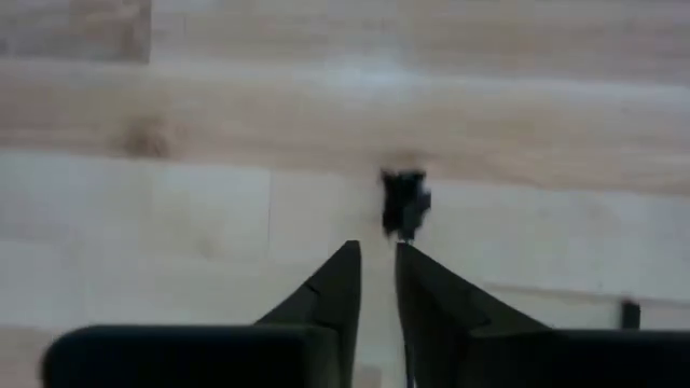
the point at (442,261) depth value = 15.4 cm
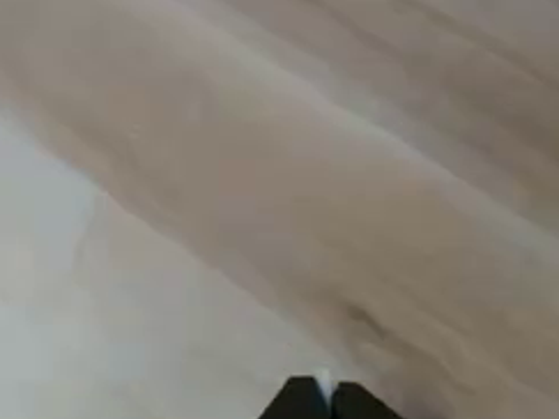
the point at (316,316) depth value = 14.8 cm
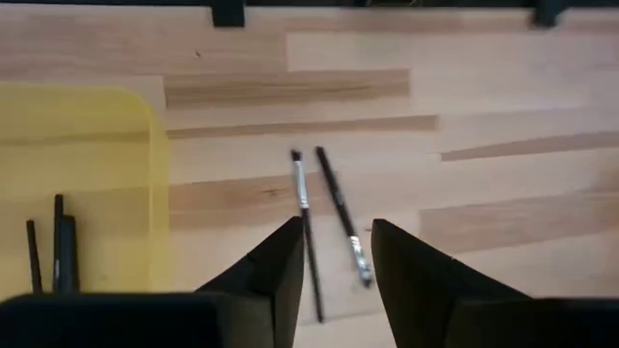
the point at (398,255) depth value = 8.0 cm
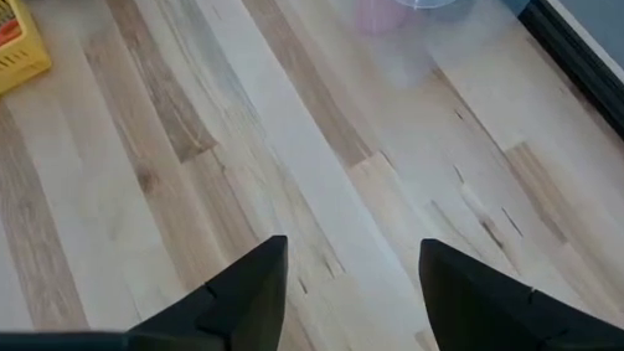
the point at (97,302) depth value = 35.4 cm
